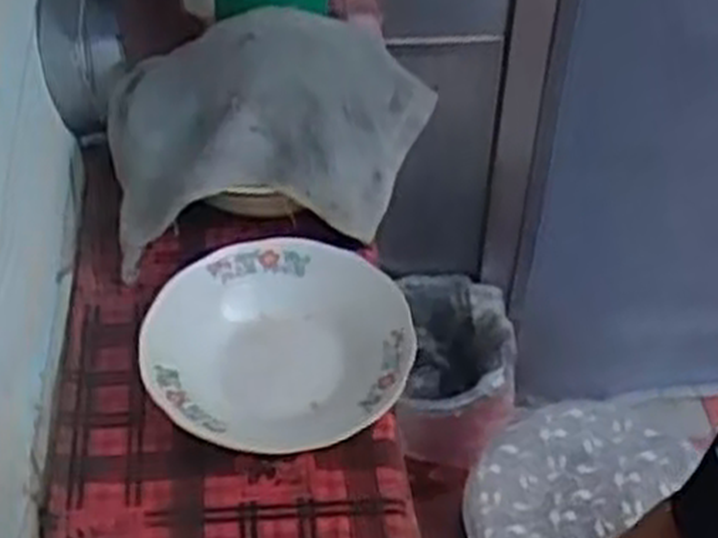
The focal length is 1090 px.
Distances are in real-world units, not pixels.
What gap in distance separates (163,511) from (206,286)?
0.181m

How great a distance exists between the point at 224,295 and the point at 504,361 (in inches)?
27.19

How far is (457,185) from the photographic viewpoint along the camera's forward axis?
1.438m

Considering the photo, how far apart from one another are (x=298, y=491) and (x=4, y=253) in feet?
0.853

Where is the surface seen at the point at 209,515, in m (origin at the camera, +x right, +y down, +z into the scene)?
(-0.101, 0.166, 0.727)

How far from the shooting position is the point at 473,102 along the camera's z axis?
4.437ft

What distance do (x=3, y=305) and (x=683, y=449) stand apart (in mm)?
867

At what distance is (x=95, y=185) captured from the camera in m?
0.951

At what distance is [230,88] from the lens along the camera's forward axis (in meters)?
0.848

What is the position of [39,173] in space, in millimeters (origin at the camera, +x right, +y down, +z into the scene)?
(-252, -75, 844)

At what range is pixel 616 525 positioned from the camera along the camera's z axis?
1.240 meters

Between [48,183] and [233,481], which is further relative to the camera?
[48,183]

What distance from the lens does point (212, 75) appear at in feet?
2.862

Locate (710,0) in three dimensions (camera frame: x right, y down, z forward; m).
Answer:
(0.379, -0.291, 1.237)

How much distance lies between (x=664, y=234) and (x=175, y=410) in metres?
0.884

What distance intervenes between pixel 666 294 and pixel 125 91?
84.7 cm

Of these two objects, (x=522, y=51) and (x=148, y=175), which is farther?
(x=522, y=51)

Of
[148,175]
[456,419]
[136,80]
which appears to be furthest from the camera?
[456,419]

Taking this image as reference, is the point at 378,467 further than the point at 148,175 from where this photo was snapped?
No

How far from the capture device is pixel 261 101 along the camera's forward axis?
2.761 ft

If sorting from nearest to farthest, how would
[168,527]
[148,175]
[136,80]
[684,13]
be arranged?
[168,527] → [148,175] → [136,80] → [684,13]

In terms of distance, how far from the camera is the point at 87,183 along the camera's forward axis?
93.9cm

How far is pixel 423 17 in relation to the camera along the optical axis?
1239 millimetres
